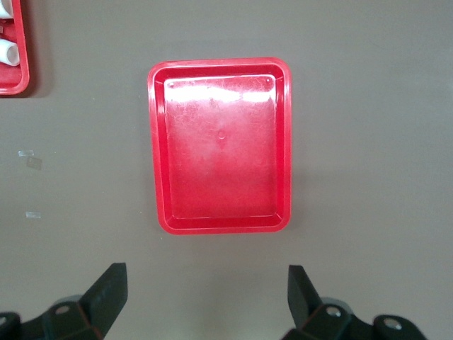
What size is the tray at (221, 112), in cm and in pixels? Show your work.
Physical size ≈ 32.9 cm
Edge pixels: (218, 59), (224, 232)
Apparent size = √((224 − 218)² + (232 − 59)²) = 173 px
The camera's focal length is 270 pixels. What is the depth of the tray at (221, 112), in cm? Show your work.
Distance = focal length × physical size ÷ apparent size = 270 × 32.9 ÷ 173 = 51.3 cm
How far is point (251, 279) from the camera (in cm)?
59.9
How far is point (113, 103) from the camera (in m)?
0.54
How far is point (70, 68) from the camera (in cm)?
52.9
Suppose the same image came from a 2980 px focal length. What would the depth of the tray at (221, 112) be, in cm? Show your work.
Distance = focal length × physical size ÷ apparent size = 2980 × 32.9 ÷ 173 = 566.7 cm
